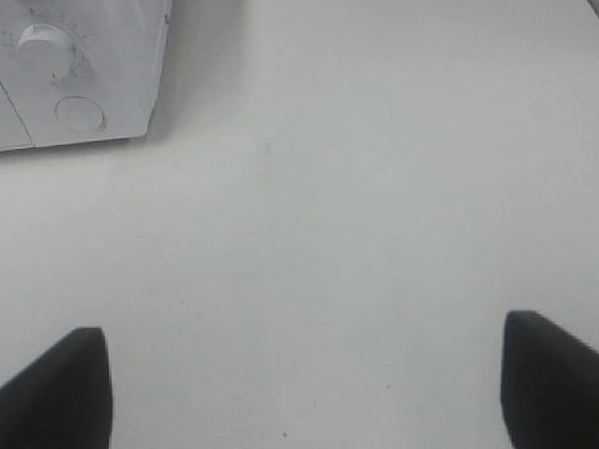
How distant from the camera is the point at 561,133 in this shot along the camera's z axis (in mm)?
519

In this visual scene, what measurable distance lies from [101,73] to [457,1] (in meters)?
0.357

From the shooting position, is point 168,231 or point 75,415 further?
point 168,231

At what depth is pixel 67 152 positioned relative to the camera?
55.6 cm

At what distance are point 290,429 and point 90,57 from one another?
0.291m

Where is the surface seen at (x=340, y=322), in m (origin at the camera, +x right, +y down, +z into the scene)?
(0.026, 0.062, 0.430)

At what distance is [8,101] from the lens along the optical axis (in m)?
0.500

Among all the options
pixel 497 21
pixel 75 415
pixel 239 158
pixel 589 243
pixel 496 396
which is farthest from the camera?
pixel 497 21

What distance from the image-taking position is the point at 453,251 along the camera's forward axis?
45.7cm

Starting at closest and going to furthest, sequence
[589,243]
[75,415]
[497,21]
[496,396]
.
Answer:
1. [75,415]
2. [496,396]
3. [589,243]
4. [497,21]

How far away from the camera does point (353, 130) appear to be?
542 mm

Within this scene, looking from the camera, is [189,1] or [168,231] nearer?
[168,231]

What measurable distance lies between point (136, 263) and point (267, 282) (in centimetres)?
9.8

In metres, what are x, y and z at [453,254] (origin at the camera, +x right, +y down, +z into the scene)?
(0.105, 0.020, 0.455)

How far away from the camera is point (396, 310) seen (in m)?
0.432

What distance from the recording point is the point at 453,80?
0.571 m

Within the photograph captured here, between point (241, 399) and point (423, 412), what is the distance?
0.107 meters

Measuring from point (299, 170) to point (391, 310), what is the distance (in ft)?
0.468

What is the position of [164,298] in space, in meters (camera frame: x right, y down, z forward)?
(-0.092, 0.050, 0.454)

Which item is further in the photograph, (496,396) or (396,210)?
(396,210)

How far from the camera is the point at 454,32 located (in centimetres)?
61.4

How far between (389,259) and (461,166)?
4.10 inches

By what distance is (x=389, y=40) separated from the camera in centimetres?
61.6
